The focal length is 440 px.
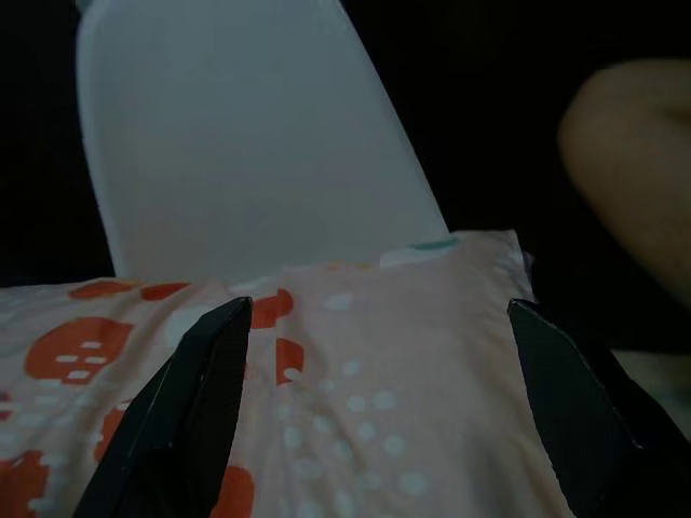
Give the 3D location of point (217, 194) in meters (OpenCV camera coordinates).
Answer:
(-0.138, -0.063, 0.469)

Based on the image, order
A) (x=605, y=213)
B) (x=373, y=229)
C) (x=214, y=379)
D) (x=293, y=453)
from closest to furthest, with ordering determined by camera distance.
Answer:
1. (x=214, y=379)
2. (x=293, y=453)
3. (x=605, y=213)
4. (x=373, y=229)

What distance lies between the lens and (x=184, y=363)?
0.08 meters

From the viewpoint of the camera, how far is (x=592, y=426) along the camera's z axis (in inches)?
2.98

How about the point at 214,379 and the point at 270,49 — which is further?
the point at 270,49

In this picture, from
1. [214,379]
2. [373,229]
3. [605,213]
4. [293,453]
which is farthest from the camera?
[373,229]

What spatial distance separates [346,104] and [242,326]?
35.8cm

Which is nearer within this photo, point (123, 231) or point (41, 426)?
point (41, 426)

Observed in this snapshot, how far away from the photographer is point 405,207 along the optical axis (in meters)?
0.44

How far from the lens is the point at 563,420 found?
8.5 centimetres

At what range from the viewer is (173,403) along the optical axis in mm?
71

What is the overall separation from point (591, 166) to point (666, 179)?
0.06 meters

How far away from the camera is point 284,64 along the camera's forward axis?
0.42m

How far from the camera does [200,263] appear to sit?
499 mm

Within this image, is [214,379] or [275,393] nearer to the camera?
[214,379]

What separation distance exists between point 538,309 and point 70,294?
1.594 ft

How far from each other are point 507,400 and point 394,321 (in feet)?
0.34

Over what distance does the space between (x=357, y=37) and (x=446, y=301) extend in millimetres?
253

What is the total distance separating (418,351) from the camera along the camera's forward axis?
0.982ft

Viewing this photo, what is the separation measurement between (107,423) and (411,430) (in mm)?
228

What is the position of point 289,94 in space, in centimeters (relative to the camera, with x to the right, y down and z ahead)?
(-5.5, -15.6, 42.7)

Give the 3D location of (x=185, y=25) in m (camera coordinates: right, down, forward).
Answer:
(-0.156, -0.222, 0.424)

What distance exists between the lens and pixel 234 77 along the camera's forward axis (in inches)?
16.95
